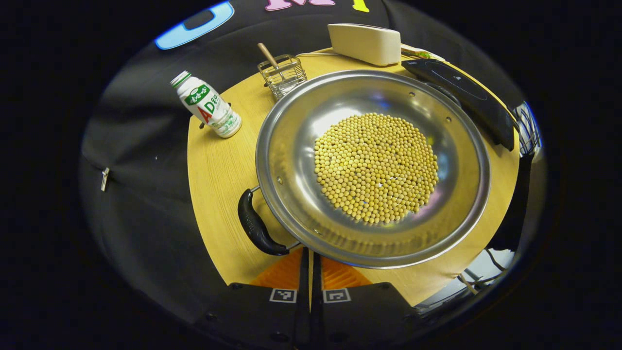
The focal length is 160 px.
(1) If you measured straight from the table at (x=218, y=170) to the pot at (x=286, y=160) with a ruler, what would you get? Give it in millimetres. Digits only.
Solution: 167
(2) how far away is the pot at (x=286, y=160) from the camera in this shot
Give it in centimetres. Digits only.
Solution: 16.7
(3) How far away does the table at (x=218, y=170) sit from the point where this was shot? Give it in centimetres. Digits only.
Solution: 25.2
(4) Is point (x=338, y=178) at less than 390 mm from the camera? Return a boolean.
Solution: True
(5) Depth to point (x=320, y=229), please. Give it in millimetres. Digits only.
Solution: 136
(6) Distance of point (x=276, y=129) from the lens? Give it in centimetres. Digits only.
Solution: 15.8
